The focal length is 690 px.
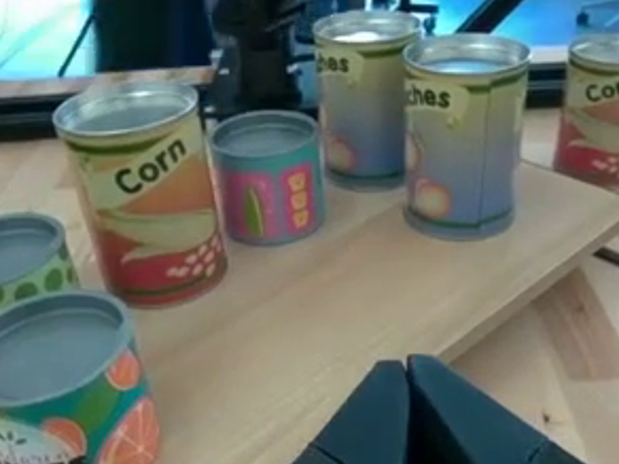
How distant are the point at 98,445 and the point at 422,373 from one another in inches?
7.22

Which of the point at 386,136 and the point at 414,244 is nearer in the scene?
the point at 414,244

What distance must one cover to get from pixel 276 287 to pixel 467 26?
364 mm

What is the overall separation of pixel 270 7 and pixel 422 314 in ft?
1.17

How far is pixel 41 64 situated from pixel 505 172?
335.2 centimetres

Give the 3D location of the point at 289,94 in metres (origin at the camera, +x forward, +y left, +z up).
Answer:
(0.645, 0.018, 0.127)

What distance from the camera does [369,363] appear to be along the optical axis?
0.31 meters

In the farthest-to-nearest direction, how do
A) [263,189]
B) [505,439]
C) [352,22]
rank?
[352,22], [263,189], [505,439]

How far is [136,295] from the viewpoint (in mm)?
353

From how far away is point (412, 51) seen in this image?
37.2 centimetres

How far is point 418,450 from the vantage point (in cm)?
8.7

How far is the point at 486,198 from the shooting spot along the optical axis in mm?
377

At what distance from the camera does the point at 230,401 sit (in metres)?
0.30

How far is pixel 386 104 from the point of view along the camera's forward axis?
415 mm

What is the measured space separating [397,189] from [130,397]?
9.68 inches

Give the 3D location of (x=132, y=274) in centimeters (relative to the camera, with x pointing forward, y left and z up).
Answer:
(34.6, 8.8, -2.2)

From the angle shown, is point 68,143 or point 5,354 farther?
point 68,143

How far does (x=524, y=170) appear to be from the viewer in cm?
45.5

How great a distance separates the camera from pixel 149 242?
0.34m

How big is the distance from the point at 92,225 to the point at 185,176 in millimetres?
54

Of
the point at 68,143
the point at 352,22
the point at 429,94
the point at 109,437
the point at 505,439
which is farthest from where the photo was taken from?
the point at 352,22

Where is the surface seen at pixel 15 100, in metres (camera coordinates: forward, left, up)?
(0.719, 0.299, 0.133)

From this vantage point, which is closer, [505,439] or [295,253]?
[505,439]
